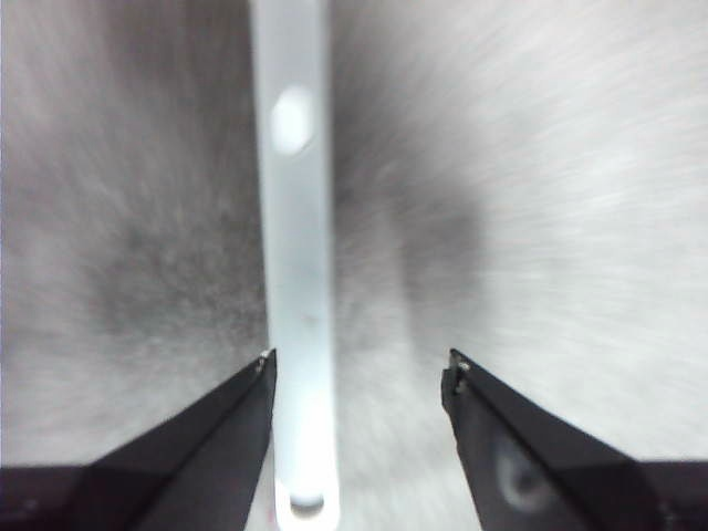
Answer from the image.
Given the surface at (354, 377) and the surface at (315, 233), return the one farther from the camera.
Answer: the surface at (354, 377)
Given the handle at pixel (297, 277) and the surface at (460, 512), return the one farther from the camera.
Answer: the surface at (460, 512)
Given the surface at (487, 491) and the surface at (52, 45), return the one farther from the camera.
Answer: the surface at (52, 45)
How far is the surface at (370, 474) from me, looking through this camera, in centimeters?
Answer: 16.5 centimeters
